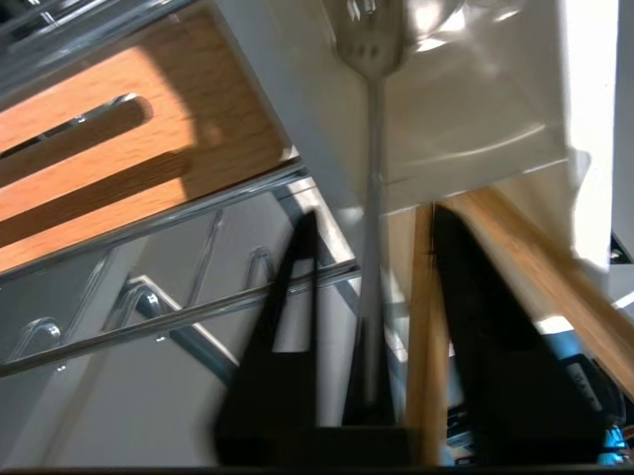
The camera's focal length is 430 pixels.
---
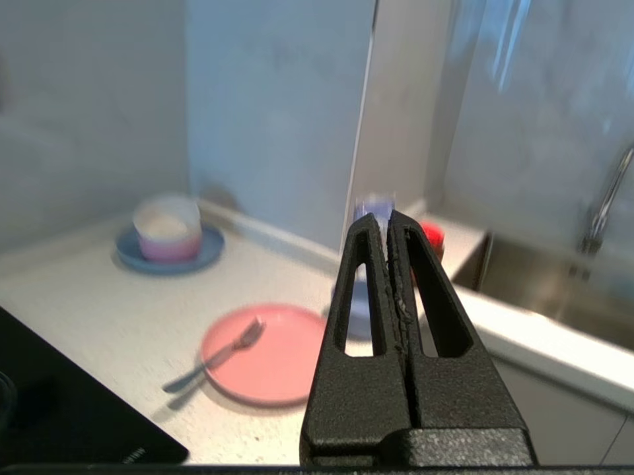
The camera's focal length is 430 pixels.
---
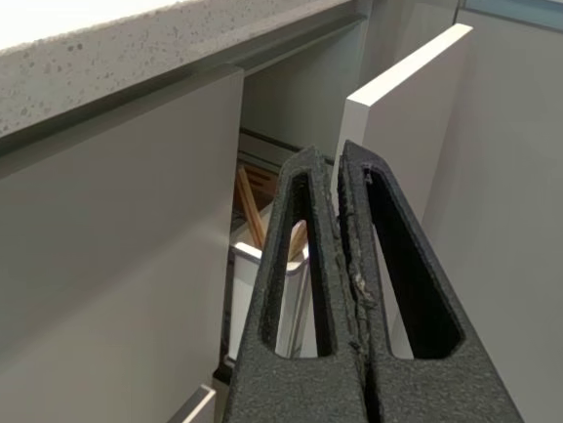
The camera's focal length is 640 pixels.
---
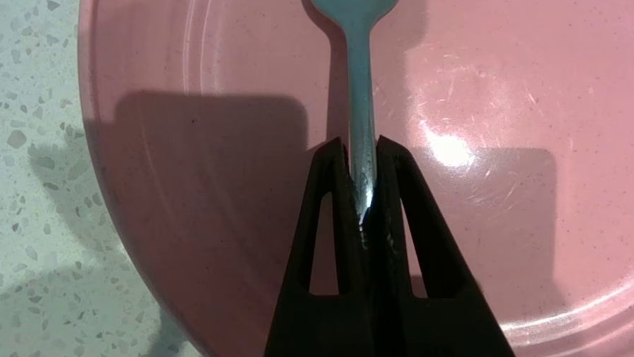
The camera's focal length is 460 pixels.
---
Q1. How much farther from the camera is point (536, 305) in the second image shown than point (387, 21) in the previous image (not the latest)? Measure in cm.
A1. 38.4 cm

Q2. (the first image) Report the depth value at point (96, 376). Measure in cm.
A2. Approx. 36.0 cm

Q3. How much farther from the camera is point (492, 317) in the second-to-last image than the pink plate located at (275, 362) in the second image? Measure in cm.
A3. 28.4 cm

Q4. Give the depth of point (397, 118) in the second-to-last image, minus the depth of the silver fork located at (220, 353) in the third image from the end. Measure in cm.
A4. -9.0 cm

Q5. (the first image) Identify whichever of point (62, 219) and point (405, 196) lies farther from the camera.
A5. Point (62, 219)

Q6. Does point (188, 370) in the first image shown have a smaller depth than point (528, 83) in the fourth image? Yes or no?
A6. No

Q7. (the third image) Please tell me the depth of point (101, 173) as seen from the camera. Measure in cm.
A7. Approx. 38.0 cm

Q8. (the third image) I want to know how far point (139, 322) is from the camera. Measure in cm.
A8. Approx. 48.4 cm

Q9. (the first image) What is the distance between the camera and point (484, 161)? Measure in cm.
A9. Approx. 12.7 cm

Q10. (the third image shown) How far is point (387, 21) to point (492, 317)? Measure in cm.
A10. Approx. 43.7 cm

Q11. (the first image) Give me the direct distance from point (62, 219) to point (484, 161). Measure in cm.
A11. Approx. 14.9 cm

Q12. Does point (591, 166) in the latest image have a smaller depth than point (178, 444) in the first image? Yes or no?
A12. Yes

